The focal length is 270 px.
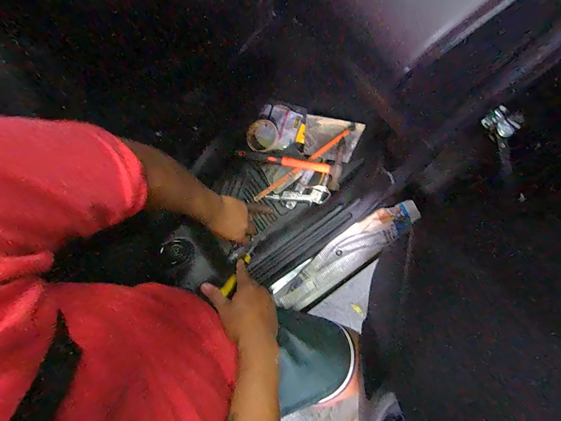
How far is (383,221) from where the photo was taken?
60.8 centimetres

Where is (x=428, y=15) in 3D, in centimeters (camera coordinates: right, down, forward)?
(29.4, -38.7, 54.0)

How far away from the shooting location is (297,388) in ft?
1.509

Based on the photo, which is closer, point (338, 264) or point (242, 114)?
point (338, 264)

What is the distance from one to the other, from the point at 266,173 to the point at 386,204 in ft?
1.016

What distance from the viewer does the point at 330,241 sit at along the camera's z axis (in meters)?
0.613

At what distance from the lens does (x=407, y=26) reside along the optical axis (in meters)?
0.565

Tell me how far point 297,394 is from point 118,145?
0.464m

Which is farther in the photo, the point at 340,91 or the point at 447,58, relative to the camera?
the point at 340,91

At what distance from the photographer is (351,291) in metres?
0.944

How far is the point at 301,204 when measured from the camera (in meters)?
0.698

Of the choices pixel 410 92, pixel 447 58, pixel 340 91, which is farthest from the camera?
pixel 340 91

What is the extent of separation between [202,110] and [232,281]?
42.8cm

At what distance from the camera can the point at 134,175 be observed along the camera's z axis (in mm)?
294

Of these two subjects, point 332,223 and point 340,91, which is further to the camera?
point 340,91

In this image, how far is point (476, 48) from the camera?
50.5 cm

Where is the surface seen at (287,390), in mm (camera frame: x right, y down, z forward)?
(11, 304, 459)

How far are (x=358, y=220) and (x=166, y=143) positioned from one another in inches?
19.32

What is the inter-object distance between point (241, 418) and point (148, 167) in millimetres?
403

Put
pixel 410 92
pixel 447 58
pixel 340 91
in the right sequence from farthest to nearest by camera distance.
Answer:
1. pixel 340 91
2. pixel 410 92
3. pixel 447 58

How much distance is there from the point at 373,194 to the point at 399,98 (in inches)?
8.99

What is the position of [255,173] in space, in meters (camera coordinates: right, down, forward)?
(-0.067, -0.098, 0.726)

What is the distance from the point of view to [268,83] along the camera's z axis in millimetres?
682
